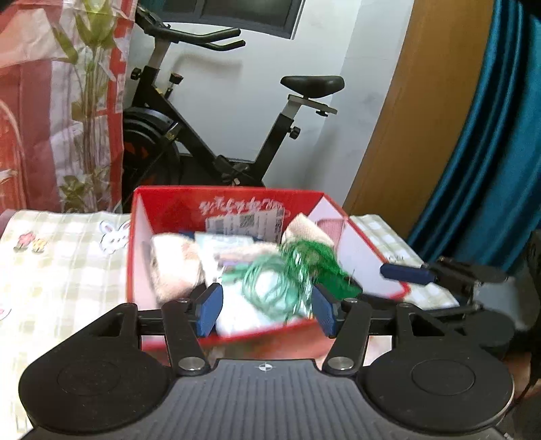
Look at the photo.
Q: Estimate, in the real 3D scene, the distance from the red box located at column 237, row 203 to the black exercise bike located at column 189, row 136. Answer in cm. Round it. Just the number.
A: 73
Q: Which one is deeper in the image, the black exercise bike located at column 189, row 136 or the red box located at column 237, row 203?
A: black exercise bike
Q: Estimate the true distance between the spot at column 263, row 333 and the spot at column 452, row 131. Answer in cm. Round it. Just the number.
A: 87
